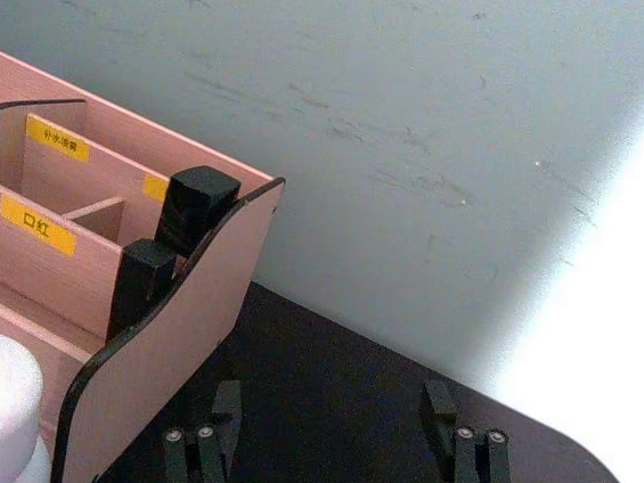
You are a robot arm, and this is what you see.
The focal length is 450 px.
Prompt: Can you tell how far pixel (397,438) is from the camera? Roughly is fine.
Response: approximately 330 mm

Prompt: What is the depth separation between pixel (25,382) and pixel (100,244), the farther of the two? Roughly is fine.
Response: approximately 127 mm

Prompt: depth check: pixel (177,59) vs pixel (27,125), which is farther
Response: pixel (177,59)

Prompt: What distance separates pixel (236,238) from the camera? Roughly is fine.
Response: approximately 268 mm

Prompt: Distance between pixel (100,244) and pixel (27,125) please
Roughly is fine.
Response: approximately 127 mm

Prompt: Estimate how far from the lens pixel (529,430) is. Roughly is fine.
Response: approximately 398 mm

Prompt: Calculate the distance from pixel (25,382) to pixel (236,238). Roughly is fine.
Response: approximately 172 mm

